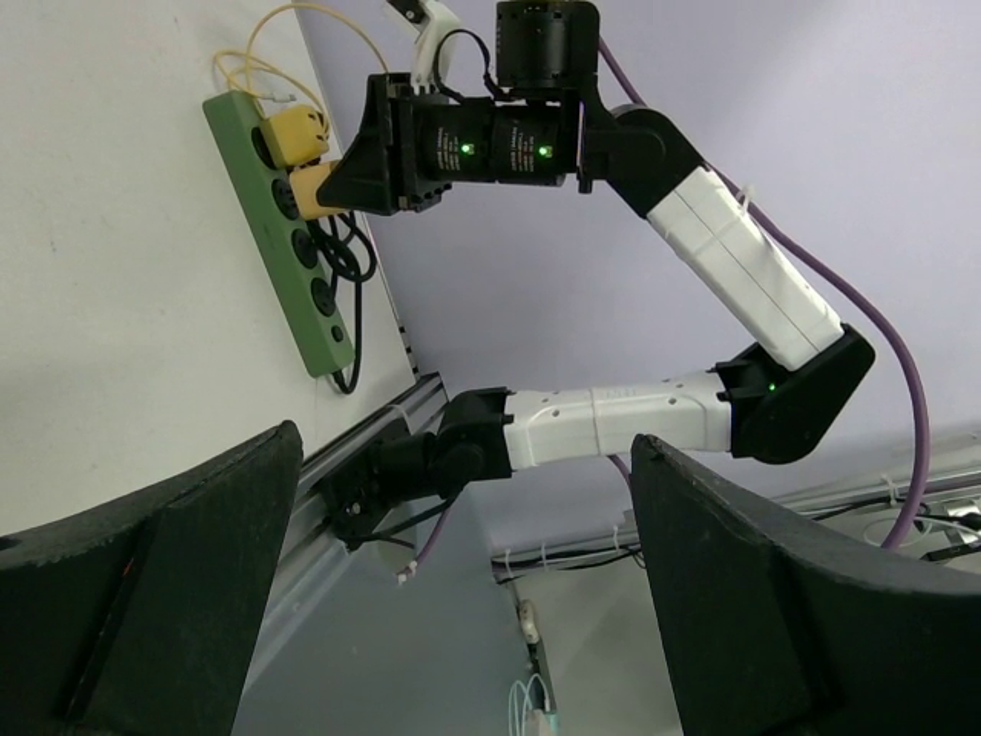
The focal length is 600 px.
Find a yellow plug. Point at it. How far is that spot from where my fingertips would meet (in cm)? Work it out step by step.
Where the fingertips would meet: at (464, 443), depth ≈ 14.9 cm
Yellow plug: at (295, 134), depth ≈ 49.7 cm
Forward = object depth - fingertip depth = 49.7 - 14.9 = 34.8 cm
Right of the fingertips ≈ -15.5 cm
Down from the fingertips ≈ -21.6 cm
Total distance = √(forward² + right² + down²) = √(34.8² + (-15.5)² + (-21.6)²) = 43.8 cm
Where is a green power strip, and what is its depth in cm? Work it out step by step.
Location: (295, 269)
Edges: (226, 94), (335, 369)
Apparent size = √((335 - 226)² + (369 - 94)²) = 296 px
Real size ≈ 24.3 cm
Depth = focal length · real size / apparent size = 600 · 24.3 / 296 = 49.3 cm
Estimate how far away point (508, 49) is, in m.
0.397
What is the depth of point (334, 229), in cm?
63.1
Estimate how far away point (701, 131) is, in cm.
74.7
